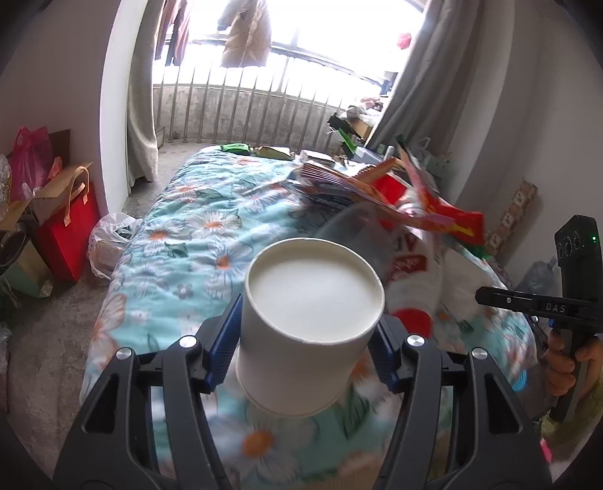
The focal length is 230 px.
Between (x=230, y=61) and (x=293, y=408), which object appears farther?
(x=230, y=61)

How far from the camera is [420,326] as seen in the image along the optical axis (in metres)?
0.162

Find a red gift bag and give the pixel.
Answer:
[71, 230]

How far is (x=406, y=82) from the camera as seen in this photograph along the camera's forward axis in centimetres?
111.5

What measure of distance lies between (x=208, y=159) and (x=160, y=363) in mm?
424

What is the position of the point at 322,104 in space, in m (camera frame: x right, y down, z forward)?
(0.201, -1.417, 2.132)

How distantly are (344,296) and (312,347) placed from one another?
23 millimetres

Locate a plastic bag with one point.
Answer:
(109, 241)

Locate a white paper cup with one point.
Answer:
[309,320]

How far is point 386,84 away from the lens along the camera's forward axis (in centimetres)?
197.3

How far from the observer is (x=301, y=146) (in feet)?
7.826

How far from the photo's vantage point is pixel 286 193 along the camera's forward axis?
1.163ft

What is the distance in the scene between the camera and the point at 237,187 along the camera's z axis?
330 millimetres

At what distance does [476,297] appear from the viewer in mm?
203

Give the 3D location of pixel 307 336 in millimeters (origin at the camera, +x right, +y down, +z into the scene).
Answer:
(1, 29, 67)

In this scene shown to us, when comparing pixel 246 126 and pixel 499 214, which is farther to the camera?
pixel 246 126

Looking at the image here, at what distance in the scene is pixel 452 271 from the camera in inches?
9.02

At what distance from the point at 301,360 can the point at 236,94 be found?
235.6 centimetres

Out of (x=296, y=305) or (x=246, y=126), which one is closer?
(x=296, y=305)

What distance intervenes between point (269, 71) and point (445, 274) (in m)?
2.303

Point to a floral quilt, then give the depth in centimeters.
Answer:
[196,225], 24.2 centimeters
